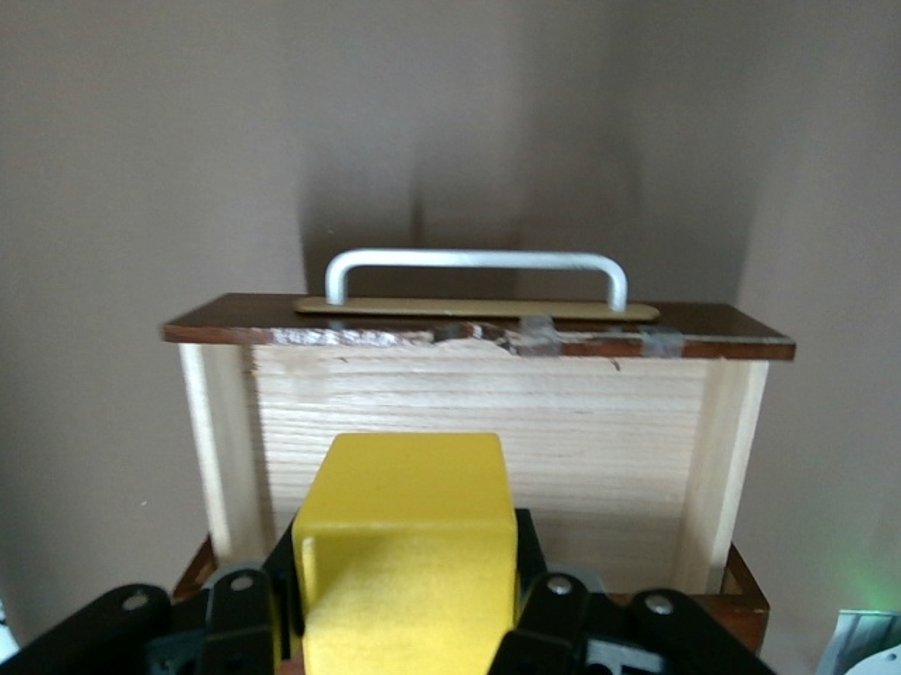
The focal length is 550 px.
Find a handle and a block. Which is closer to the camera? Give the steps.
Handle: pixel (342, 263), depth ~ 30.1 cm
Block: pixel (404, 530), depth ~ 11.7 cm
Comparison: 11.7 < 30.1
Closer to the camera: block
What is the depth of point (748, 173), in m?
0.41
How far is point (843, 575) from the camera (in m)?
0.55
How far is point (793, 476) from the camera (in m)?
0.50
